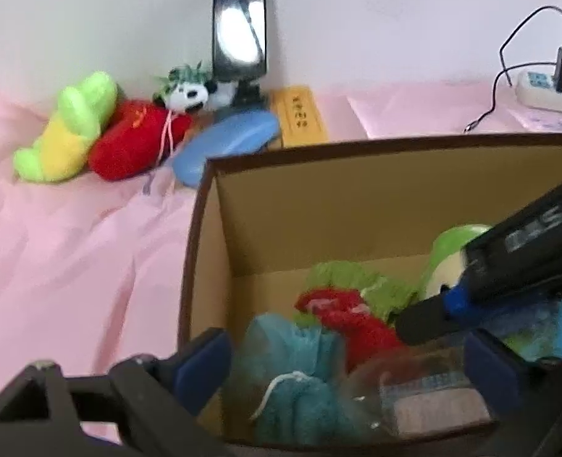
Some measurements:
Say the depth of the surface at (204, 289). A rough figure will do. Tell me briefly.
About 25 centimeters.
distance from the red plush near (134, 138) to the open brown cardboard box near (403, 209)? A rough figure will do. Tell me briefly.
Around 34 centimeters.
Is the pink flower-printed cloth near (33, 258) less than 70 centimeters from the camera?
Yes
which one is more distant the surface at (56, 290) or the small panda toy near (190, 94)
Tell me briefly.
That's the small panda toy near (190, 94).
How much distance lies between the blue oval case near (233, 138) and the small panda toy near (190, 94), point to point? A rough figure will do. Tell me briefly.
It's about 12 centimeters.
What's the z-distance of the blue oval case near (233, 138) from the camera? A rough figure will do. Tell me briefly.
Depth: 49 centimeters.
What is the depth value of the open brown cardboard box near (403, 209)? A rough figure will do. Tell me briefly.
It's 35 centimeters away.
